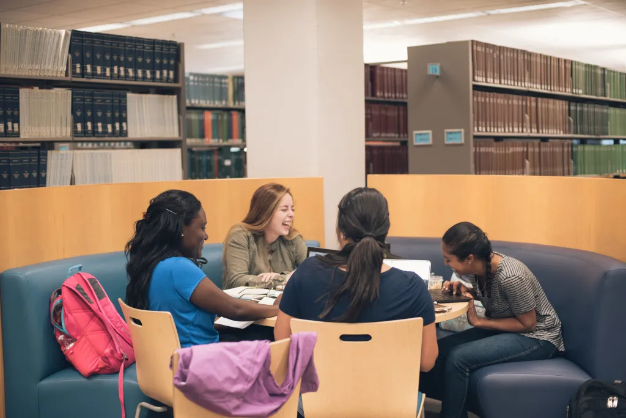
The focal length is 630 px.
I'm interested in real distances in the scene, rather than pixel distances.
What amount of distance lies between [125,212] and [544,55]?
15.7ft

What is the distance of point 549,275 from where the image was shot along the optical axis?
10.00 ft

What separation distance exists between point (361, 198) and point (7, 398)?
1839 mm

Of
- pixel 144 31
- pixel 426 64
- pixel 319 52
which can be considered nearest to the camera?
pixel 319 52

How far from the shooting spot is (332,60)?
163 inches

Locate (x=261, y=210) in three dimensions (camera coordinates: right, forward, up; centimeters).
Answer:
(-27, 330, -1)

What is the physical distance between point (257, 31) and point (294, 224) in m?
1.34

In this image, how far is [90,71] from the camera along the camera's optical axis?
486cm

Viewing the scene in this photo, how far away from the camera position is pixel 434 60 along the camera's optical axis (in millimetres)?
5598

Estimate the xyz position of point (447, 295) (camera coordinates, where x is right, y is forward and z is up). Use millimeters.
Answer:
(599, 2814, -383)

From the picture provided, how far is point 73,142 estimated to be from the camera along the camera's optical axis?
5.04 metres

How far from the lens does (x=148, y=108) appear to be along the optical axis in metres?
5.27

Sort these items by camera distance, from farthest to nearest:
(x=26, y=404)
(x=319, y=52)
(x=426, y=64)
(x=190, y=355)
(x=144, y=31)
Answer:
(x=144, y=31) → (x=426, y=64) → (x=319, y=52) → (x=26, y=404) → (x=190, y=355)

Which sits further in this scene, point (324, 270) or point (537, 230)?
point (537, 230)

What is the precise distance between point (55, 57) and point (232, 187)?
1.99 m

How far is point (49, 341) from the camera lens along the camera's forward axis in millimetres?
2719

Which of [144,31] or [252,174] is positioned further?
[144,31]

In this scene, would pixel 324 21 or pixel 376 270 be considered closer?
pixel 376 270

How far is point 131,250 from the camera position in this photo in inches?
96.0

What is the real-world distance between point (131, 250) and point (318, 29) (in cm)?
218

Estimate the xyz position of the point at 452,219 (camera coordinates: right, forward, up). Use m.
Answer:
(0.81, 3.66, -0.06)

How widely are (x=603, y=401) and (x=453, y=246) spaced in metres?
0.83

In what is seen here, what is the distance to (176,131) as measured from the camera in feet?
18.0
